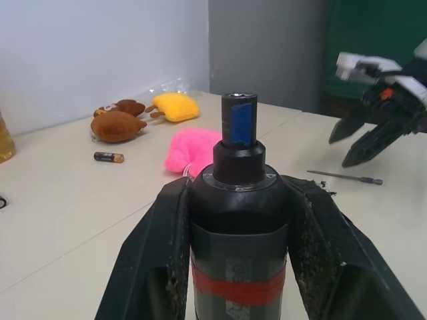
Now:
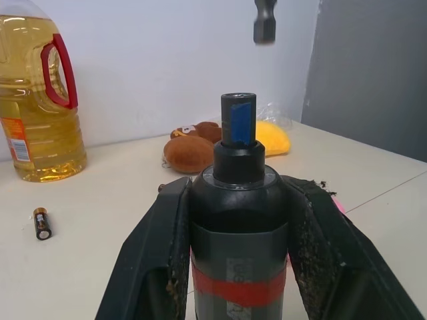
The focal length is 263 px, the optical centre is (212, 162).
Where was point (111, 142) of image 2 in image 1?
[34, 129]
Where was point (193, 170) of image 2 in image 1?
[121, 138]
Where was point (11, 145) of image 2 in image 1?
out of view
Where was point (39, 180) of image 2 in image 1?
out of view
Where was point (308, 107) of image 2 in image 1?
[213, 79]
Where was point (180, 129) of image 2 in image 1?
[102, 108]
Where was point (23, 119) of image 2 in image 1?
out of view
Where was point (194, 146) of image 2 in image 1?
[118, 118]
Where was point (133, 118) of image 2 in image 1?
[53, 103]
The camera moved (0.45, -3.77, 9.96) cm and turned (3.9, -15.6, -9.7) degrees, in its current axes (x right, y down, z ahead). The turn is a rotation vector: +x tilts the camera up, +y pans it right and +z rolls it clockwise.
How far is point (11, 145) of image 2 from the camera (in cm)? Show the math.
In image 1: out of view, so can't triangulate
Depth ≈ 36.0 cm
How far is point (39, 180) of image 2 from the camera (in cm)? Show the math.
In image 1: out of view, so can't triangulate
Depth ≈ 38.3 cm
